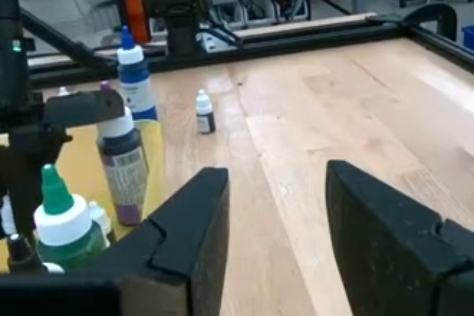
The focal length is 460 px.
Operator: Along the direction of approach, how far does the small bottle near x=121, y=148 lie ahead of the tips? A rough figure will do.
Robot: The small bottle near x=121, y=148: 9 inches.
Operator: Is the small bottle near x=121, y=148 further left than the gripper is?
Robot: Yes.
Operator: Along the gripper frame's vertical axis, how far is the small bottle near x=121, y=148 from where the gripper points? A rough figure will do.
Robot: Go 4 inches down.
